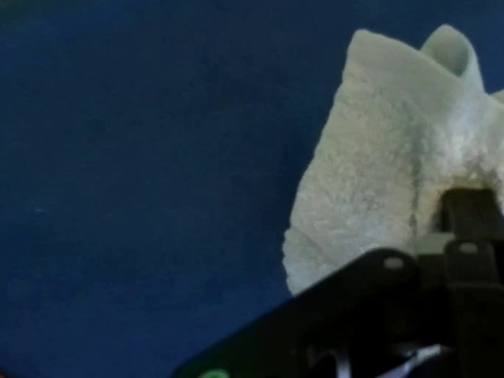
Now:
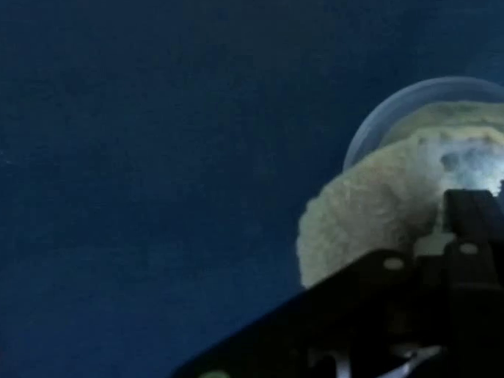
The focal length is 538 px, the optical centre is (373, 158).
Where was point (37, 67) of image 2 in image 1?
[61, 122]
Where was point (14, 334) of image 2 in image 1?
[53, 371]
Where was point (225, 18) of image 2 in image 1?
[229, 63]
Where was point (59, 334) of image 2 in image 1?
[95, 367]
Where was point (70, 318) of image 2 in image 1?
[105, 351]
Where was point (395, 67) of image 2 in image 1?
hidden
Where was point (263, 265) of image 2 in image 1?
[281, 283]
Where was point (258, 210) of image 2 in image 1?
[272, 232]
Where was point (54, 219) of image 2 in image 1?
[85, 260]
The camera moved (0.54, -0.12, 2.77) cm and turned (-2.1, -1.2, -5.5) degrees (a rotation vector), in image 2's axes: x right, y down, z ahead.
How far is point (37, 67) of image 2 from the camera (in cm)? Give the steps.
In image 1: (61, 122)
Lens distortion: small
With the camera's turn undone = (61, 122) rotated by (2.1, 1.2, 5.5) degrees = (80, 74)
Shift in x = 80 - 37 = 43 px
Pixels from centre = 80 - 373 = -293 px
Depth = (focal length × move right - pixels from centre × move ahead) / shift = (538 × 0.54 - (-293) × 2.77) / 43 = (290.52 - (-811.61)) / 43 = 1102.13 / 43 = 25.6 cm
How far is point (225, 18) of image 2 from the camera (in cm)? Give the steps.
In image 1: (229, 63)
Lens distortion: small
With the camera's turn undone = (229, 63) rotated by (2.1, 1.2, 5.5) degrees = (251, 30)
Shift in x = 251 - 225 = 26 px
Pixels from centre = 251 - 373 = -122 px
Depth = (focal length × move right - pixels from centre × move ahead) / shift = (538 × 0.54 - (-122) × 2.77) / 26 = (290.52 - (-337.94)) / 26 = 628.46 / 26 = 24.2 cm
